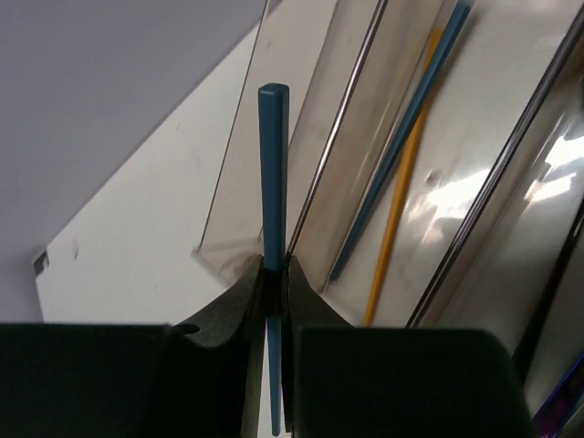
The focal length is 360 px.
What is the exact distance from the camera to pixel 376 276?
237 millimetres

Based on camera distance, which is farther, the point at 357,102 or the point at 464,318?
the point at 357,102

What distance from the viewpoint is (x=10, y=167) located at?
39.3cm

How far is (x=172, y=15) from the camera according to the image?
26.3 centimetres

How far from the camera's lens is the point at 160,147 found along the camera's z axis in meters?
0.40

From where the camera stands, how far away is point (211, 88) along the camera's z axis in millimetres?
338

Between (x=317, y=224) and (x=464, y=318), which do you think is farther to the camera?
(x=317, y=224)

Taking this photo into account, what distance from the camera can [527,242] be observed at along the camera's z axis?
183mm

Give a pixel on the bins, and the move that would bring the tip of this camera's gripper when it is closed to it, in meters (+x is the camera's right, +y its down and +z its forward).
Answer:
(239, 196), offset (-0.035, -0.038, 0.131)

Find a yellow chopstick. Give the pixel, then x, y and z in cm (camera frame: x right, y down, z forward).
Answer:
[394,214], at (6.4, -0.6, 22.5)

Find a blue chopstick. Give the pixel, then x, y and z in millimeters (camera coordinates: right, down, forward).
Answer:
(273, 164), at (-5, -17, 100)

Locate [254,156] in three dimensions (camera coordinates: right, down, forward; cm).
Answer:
(-2.9, -5.1, 26.9)

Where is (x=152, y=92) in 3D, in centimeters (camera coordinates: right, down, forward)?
(-13.4, -12.7, 34.1)

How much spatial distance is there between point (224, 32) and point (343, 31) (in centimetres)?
10.8

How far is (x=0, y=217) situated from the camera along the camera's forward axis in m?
0.51

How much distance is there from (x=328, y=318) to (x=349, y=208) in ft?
0.56

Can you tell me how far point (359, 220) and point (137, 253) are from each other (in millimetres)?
328

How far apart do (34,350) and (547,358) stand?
22.1 cm

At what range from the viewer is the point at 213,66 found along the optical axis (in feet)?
1.08

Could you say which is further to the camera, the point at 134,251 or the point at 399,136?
the point at 134,251
